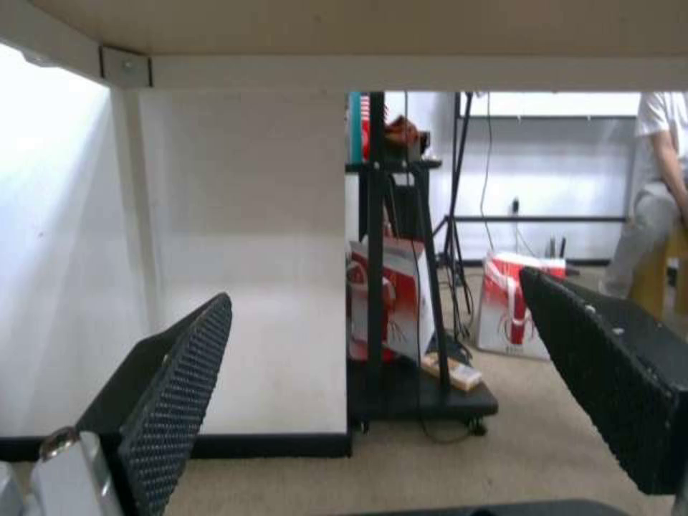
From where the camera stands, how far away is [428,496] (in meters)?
0.81

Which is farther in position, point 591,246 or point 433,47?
point 591,246

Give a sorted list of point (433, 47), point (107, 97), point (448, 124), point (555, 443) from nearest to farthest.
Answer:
point (433, 47)
point (107, 97)
point (555, 443)
point (448, 124)

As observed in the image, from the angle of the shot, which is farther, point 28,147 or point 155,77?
point 28,147

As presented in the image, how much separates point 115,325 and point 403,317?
78.5 centimetres

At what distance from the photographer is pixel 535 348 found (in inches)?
55.04

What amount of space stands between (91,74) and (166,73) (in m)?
0.12

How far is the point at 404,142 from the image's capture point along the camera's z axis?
94.9cm

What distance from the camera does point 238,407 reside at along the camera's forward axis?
0.89 m

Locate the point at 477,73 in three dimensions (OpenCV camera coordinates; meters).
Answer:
(0.255, -0.275, 0.677)

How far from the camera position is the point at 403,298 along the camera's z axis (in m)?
1.05

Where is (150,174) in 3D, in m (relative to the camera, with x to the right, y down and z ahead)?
(-0.456, -0.152, 0.803)

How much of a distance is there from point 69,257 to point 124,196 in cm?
23.9

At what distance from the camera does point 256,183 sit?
0.81m

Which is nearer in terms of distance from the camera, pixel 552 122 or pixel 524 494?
pixel 524 494

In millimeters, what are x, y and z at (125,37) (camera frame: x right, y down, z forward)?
(-358, -272, 557)

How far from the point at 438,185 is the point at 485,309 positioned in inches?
60.54

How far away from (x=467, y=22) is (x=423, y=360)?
0.80 metres

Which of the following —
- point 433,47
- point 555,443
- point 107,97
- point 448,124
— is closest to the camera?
point 433,47

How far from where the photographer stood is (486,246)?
2970mm

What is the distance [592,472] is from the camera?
0.87m

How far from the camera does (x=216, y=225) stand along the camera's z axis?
822 millimetres

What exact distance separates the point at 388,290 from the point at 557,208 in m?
2.55
